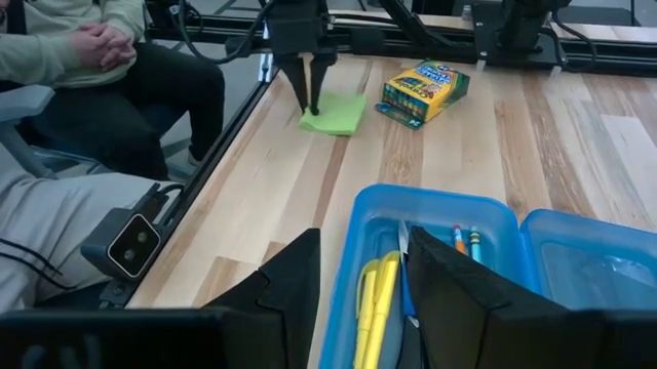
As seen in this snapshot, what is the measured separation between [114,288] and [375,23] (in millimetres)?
556

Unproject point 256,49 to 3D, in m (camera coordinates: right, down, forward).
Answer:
(-0.091, -0.163, 0.396)

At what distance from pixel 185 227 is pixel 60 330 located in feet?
1.051

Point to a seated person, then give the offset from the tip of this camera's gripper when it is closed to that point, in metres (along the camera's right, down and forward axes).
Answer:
(92, 41), offset (-0.611, -0.383, 0.717)

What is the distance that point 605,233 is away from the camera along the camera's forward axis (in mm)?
287

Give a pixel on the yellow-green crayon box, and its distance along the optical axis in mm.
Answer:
(426,91), 421 mm

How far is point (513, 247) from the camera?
0.274m

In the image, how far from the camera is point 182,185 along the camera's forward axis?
365mm

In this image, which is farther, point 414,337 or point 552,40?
point 552,40

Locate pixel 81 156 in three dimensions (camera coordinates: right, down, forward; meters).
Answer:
(-0.724, -0.087, 0.952)

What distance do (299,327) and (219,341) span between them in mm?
39

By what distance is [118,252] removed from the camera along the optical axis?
10.34 inches

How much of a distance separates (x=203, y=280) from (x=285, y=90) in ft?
0.990

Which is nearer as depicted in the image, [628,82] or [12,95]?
[628,82]

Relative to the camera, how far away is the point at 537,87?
47.5 centimetres

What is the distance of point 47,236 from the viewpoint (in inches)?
21.03

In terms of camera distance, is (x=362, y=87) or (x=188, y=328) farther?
(x=362, y=87)

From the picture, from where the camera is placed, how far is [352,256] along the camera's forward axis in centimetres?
28.9

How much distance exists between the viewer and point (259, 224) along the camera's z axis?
0.330 metres
